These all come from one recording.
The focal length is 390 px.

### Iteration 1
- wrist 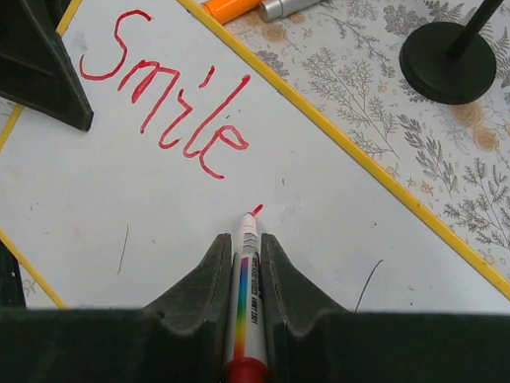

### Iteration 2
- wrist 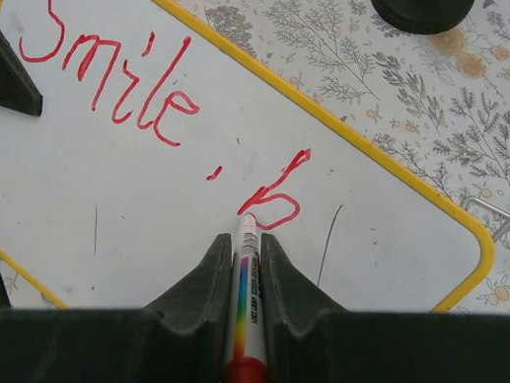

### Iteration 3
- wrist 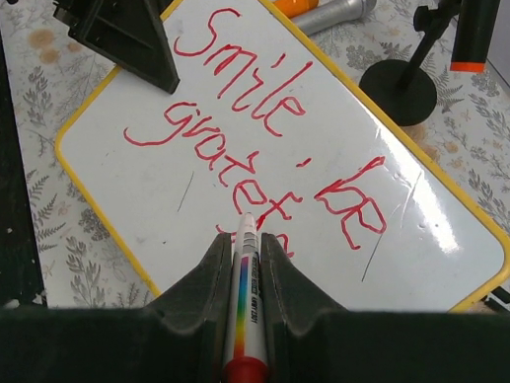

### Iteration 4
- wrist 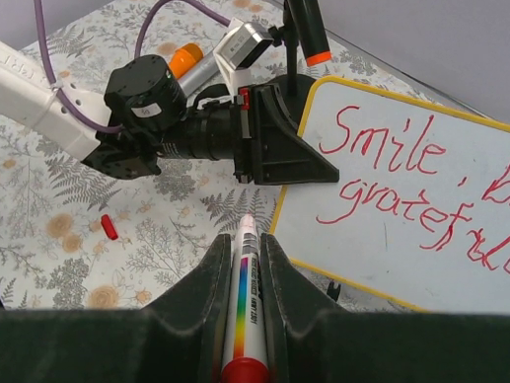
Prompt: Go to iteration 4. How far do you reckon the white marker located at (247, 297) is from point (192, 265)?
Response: 43.3 cm.

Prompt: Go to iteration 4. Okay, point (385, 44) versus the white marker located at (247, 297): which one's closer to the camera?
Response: The white marker located at (247, 297).

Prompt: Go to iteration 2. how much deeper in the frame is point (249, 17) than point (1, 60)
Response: 22.4 cm.

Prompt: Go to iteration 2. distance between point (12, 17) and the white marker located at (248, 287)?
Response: 21.5 cm.

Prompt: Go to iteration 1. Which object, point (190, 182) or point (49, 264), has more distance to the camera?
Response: Point (49, 264).

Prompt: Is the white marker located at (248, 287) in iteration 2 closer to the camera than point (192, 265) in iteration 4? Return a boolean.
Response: True

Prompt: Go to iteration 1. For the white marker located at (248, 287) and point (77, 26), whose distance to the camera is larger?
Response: Point (77, 26).

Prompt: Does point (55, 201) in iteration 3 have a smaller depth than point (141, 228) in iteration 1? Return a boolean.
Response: False

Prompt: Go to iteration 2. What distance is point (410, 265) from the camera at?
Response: 18.6 cm.

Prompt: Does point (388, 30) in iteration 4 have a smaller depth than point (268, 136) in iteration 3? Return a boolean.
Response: False

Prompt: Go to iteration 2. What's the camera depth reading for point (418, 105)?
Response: 40.2 cm.

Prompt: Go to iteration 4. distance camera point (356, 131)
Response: 38.7 cm.

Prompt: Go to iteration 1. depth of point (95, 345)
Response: 3.3 cm.

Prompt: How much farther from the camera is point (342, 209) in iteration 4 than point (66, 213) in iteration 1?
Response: 16.1 cm.

